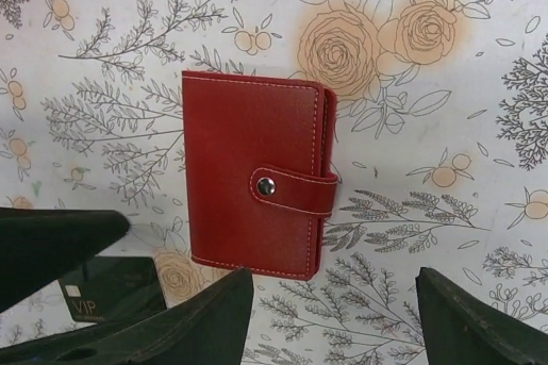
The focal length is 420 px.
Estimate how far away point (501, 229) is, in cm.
21.0
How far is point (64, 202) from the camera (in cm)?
26.9
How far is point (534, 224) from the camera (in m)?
0.21
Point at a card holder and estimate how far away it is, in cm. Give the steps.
Pixel: (258, 132)
Endpoints: (258, 77), (263, 274)
Size in the image = √((263 - 258)² + (274 - 77)²) = 197 px
True size ≈ 10.3 cm
Depth = focal length × true size / size in the image = 420 × 10.3 / 197 = 22.0 cm
